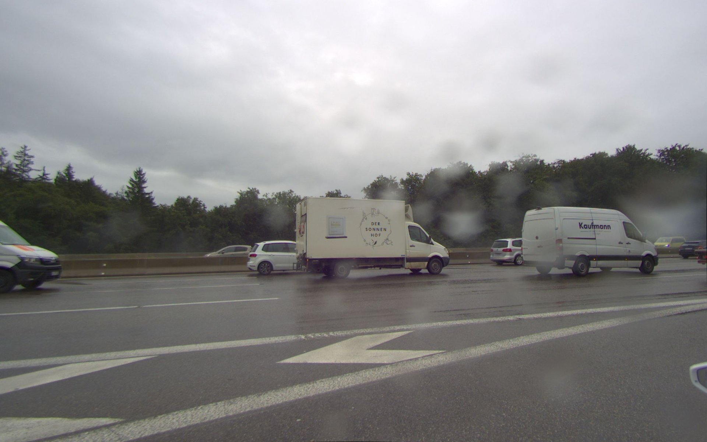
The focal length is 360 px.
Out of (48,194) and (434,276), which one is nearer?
(434,276)

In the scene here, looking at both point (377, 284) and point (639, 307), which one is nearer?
point (639, 307)

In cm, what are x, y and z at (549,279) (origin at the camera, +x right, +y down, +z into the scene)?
(594, 164, 1114)

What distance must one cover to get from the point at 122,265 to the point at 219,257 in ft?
14.7

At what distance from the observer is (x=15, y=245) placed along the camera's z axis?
11.3 m

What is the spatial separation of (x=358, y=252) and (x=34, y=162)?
8895 centimetres

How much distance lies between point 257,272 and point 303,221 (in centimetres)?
459

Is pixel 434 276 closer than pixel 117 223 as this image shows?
Yes

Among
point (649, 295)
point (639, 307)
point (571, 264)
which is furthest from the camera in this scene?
point (571, 264)

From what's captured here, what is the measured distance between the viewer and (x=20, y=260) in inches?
443

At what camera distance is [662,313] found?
625 cm

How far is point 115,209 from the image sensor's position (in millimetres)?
78612

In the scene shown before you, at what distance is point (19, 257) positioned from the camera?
11279 mm

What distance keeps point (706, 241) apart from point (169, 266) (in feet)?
73.7

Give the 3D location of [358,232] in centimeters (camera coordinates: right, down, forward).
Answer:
(11, 36, 1473)

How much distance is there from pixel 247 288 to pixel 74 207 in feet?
247

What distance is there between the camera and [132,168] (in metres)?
79.7

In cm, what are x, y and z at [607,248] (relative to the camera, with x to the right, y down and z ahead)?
(998, 93, 1444)

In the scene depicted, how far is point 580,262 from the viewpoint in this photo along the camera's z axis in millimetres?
13828

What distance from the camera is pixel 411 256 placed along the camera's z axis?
15.6 m

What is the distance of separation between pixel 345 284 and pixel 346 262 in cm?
127

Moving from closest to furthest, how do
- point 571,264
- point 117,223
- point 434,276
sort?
1. point 571,264
2. point 434,276
3. point 117,223

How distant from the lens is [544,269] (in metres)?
14.1
